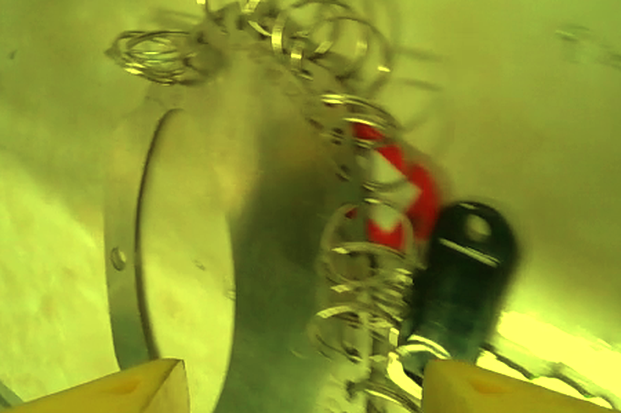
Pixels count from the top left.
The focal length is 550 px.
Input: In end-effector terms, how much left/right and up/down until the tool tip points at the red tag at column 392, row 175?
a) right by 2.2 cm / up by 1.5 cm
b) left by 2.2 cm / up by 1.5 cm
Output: a
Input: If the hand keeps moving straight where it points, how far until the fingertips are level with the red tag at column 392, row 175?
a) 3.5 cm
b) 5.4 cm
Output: b
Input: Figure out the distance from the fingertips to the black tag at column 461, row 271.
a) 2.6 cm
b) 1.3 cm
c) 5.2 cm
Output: c
